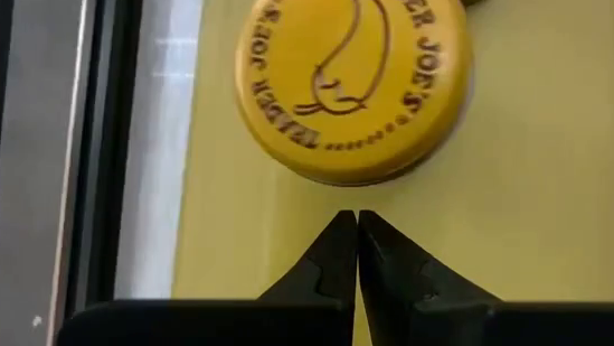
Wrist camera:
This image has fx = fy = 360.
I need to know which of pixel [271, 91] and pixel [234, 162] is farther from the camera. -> Pixel [234, 162]
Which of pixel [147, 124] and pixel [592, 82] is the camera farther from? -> Pixel [147, 124]
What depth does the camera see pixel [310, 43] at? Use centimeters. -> 7.9 centimeters
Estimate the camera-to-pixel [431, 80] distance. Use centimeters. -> 7.2 centimeters
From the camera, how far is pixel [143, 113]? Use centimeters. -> 20.8 centimeters
